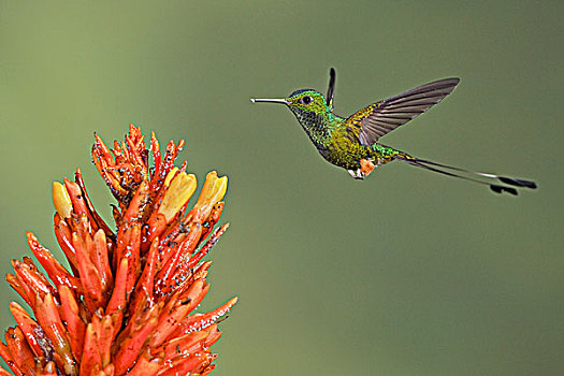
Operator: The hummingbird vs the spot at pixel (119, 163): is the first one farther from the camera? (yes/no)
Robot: yes
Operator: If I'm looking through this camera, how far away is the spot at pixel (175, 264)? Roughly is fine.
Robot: 30 cm from the camera.
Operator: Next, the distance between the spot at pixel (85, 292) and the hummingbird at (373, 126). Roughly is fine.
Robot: That's roughly 15 cm.
